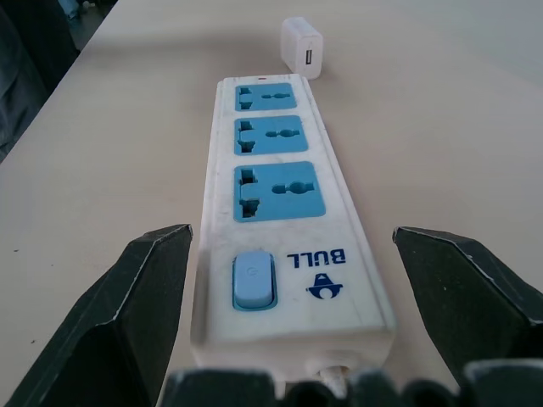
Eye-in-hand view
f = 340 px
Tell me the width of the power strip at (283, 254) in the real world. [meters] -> 0.058 meters
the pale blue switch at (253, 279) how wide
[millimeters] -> 12 millimeters
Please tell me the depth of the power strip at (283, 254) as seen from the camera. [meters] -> 0.107 meters
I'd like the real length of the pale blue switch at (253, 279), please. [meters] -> 0.018 meters
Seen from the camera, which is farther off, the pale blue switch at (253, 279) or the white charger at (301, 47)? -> the white charger
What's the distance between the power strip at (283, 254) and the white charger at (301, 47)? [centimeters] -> 21.4 centimeters
